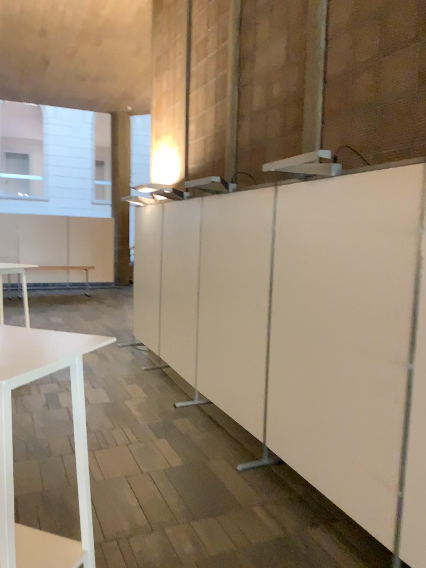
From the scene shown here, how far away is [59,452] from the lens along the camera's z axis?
3.37m

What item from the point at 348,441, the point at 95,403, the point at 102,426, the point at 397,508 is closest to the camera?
the point at 397,508

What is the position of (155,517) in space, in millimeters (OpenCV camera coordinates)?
(-319, 1345, 2645)

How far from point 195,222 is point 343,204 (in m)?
2.05

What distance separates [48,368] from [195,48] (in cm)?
441

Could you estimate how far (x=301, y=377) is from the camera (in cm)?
288

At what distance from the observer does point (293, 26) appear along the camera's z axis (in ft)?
11.0

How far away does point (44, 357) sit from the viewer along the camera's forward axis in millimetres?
1557

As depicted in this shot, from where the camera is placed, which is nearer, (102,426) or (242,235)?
(242,235)

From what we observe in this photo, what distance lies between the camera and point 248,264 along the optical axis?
3.48 metres

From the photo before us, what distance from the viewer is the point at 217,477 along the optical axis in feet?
10.1

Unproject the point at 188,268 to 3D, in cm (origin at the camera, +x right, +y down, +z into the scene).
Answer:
(-22, -9, 448)

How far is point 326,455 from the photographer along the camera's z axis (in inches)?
105

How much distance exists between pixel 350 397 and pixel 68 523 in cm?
165

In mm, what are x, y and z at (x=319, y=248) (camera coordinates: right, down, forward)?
(619, -169, 2711)

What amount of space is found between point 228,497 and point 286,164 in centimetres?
199

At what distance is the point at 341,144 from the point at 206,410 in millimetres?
2602

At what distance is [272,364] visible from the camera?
3180mm

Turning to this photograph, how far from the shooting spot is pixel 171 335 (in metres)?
4.93

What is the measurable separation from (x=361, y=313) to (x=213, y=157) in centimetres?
270

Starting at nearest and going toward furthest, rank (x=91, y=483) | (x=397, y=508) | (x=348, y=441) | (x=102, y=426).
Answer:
(x=397, y=508) → (x=348, y=441) → (x=91, y=483) → (x=102, y=426)

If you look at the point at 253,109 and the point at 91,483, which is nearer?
the point at 91,483

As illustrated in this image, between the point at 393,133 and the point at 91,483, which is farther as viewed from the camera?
the point at 91,483
